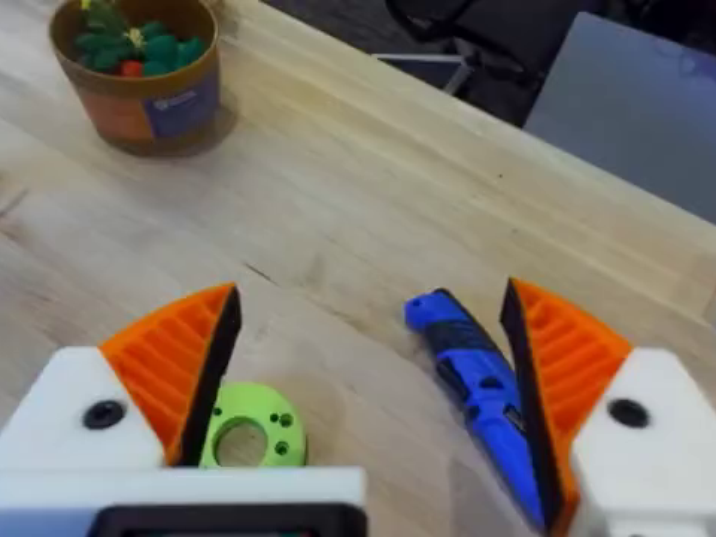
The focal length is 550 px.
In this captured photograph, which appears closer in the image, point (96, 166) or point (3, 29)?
point (96, 166)

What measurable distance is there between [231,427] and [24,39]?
0.48m

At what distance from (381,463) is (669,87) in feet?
4.21

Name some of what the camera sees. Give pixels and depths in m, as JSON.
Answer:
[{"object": "screwdriver", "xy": [473, 381], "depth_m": 0.405}, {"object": "bucket", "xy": [142, 67], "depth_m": 0.470}]

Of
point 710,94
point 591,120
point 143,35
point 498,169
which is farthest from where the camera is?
point 591,120

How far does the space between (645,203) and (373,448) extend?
0.39 m

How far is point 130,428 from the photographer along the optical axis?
116mm

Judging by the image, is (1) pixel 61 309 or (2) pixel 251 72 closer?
(1) pixel 61 309

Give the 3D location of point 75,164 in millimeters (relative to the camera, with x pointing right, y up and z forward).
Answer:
(-262, 96, 504)

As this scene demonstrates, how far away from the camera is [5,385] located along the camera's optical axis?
0.40 meters

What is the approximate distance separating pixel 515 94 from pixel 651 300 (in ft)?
4.94

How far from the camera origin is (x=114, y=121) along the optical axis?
478 mm

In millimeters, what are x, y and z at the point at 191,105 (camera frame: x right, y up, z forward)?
(-149, 146, 486)

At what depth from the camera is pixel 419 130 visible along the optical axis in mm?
587

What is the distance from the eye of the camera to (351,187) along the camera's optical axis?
53.3 cm

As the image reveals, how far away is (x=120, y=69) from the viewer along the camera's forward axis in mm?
473

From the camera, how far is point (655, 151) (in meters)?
1.39

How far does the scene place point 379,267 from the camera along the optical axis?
1.604ft
